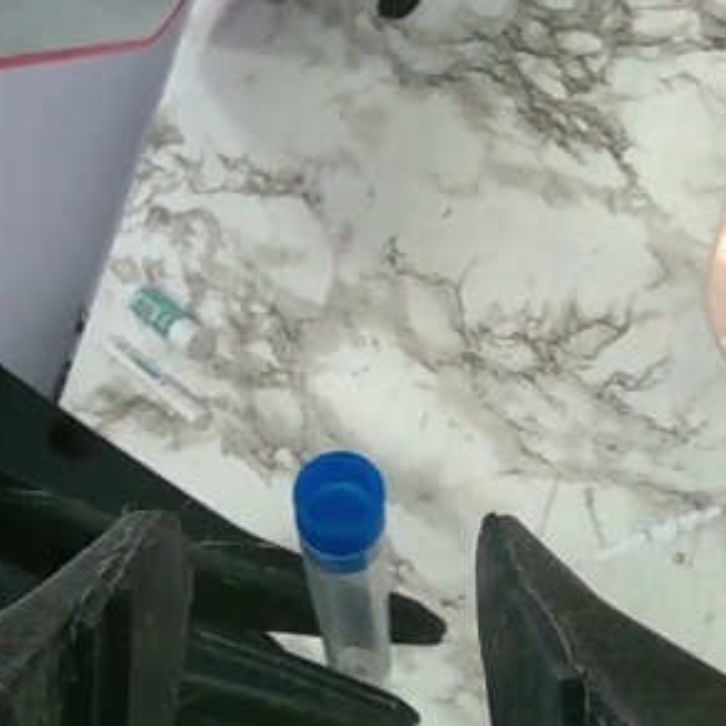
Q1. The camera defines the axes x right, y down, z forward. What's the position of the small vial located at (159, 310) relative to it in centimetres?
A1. [-12.5, -5.3, 65.5]

